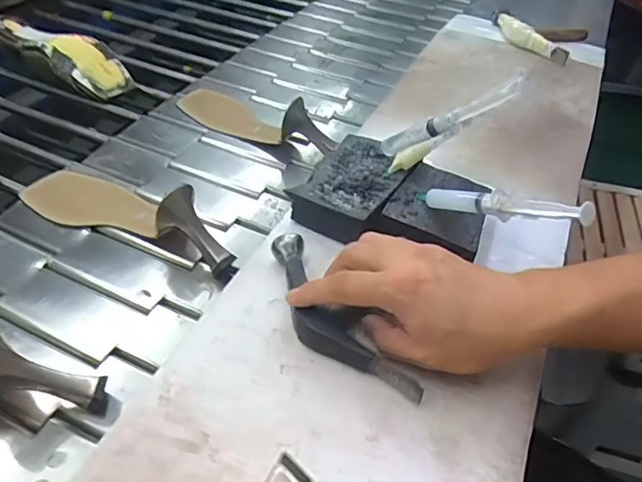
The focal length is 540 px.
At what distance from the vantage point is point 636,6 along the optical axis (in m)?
1.869

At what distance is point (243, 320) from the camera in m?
0.422

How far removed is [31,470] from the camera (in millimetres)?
378

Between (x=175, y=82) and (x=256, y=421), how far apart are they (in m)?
0.630

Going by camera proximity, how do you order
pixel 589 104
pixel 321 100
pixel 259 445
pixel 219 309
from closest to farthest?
1. pixel 259 445
2. pixel 219 309
3. pixel 589 104
4. pixel 321 100

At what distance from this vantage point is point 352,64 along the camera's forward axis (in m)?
0.914

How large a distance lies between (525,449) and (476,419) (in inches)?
1.39

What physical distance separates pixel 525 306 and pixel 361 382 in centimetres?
12.5

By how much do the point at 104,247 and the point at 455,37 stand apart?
2.065 ft

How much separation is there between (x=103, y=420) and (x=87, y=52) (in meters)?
0.550

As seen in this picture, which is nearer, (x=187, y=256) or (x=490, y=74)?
(x=187, y=256)

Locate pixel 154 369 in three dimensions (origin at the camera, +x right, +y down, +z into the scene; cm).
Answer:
(-13.8, 10.6, 44.7)

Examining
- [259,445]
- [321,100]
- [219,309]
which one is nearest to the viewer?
[259,445]

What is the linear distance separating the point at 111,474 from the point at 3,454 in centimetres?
11.8

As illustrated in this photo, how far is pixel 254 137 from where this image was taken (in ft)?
2.310

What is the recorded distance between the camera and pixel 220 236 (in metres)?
0.570

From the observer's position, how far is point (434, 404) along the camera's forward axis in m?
0.374

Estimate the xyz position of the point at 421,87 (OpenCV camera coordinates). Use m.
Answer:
(0.134, -0.203, 0.718)

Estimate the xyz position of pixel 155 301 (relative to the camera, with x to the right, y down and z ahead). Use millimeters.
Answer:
(-153, 56, 500)

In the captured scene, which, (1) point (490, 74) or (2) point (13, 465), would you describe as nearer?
(2) point (13, 465)

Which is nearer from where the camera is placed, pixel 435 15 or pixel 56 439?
pixel 56 439

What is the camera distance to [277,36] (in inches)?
38.79

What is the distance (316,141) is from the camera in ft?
2.211
